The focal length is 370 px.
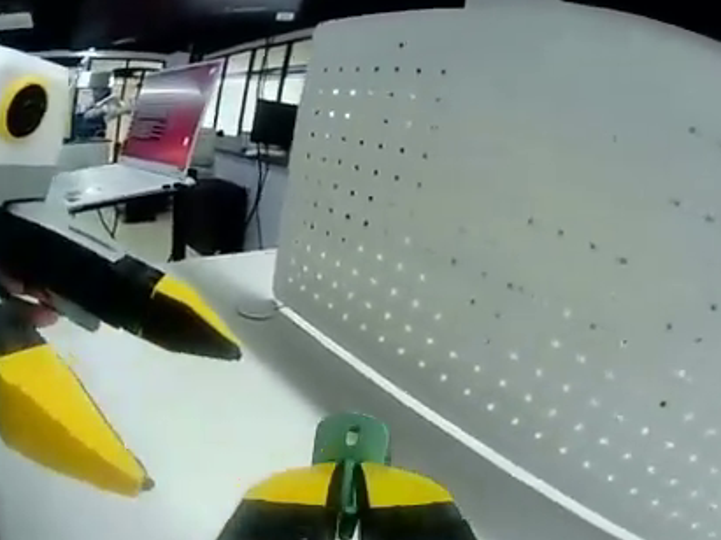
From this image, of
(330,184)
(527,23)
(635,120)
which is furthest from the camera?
(330,184)

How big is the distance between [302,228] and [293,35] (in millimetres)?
5064

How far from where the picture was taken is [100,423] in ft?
0.23

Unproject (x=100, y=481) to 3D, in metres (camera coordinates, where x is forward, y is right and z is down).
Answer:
(0.065, -0.065, 0.053)

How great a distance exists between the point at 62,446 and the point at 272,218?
7.709 ft

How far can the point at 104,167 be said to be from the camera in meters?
0.70

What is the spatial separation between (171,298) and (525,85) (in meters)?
0.27

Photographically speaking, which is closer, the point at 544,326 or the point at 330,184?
the point at 544,326

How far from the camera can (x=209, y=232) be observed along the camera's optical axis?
257.3 centimetres

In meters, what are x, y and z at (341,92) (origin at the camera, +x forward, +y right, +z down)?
(0.362, -0.019, -0.190)

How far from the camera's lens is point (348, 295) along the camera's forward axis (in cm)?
39.3

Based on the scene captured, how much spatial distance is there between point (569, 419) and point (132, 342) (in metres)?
0.42

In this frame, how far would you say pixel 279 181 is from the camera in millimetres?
2246

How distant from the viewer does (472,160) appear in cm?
27.7

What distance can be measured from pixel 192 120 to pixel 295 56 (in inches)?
183.75

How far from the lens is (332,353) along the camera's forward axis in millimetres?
413

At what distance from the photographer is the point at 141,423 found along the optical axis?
0.25 metres

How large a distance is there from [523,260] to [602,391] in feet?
0.39

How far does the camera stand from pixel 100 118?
3420 mm

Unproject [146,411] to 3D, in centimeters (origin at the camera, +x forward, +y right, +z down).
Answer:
(26.1, -18.2, 11.9)

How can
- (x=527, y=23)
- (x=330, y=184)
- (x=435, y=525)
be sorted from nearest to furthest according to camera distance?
(x=435, y=525) → (x=527, y=23) → (x=330, y=184)

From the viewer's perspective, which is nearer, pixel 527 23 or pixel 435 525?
pixel 435 525
